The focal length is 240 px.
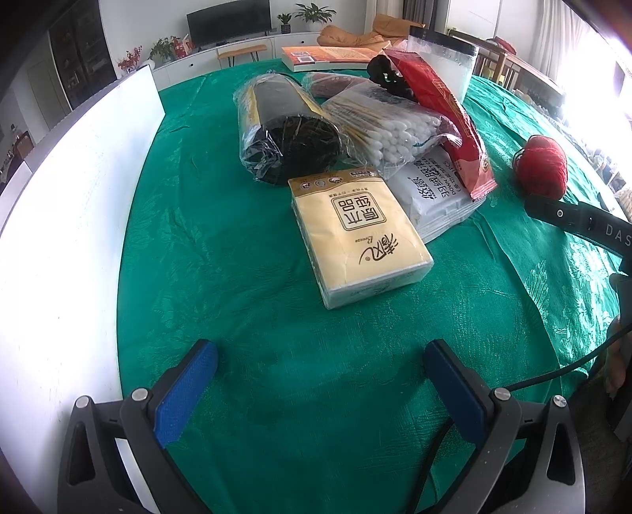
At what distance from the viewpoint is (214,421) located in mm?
98

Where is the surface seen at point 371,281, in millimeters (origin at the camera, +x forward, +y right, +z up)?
(113, 25, -4)

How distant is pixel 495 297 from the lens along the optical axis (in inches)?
5.12

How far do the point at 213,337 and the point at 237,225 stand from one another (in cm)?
7.6

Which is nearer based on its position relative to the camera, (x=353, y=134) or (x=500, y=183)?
(x=353, y=134)

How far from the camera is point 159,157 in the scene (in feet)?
0.68

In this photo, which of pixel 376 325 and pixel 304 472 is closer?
pixel 304 472

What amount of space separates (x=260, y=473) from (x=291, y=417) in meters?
0.04

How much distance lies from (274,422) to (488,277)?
15.8 centimetres

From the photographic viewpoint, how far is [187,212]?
0.536 feet

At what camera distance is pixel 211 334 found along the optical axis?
0.395 ft

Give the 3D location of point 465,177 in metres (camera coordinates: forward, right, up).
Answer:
(0.147, 0.109, 0.071)

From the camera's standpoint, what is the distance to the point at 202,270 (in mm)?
139

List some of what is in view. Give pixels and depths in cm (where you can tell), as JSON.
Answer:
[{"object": "red sachet", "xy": [466, 137], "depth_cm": 13.5}, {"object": "white board", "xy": [59, 237]}, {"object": "orange book", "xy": [327, 55]}, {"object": "white wipes pack", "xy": [439, 197], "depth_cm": 15.1}, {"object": "yellow tissue pack", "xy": [362, 235], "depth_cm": 12.1}, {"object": "green tablecloth", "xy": [236, 276], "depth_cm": 13.7}]

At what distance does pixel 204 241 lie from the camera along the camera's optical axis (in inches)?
5.88

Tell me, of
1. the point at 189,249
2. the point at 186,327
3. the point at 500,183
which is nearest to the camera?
the point at 186,327

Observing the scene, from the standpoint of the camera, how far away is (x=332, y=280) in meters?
0.11

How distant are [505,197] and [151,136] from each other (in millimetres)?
419
